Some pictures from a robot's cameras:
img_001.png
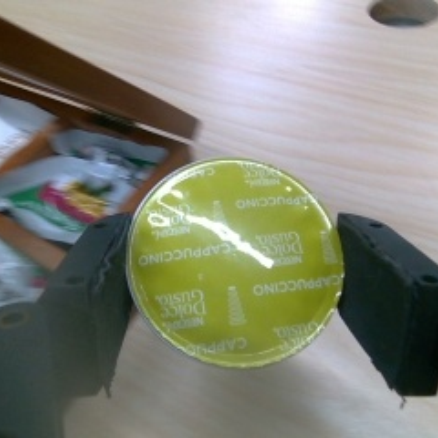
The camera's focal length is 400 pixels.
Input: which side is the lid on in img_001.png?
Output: Left
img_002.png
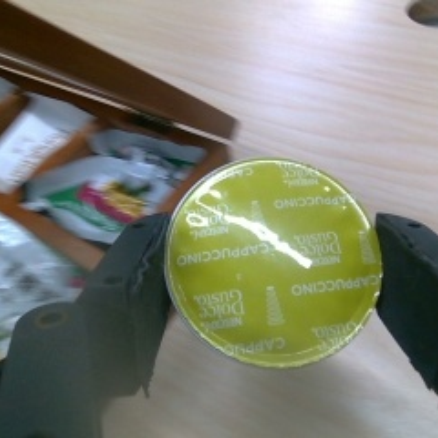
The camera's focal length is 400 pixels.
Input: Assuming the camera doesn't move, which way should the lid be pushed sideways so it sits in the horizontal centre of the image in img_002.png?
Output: Right
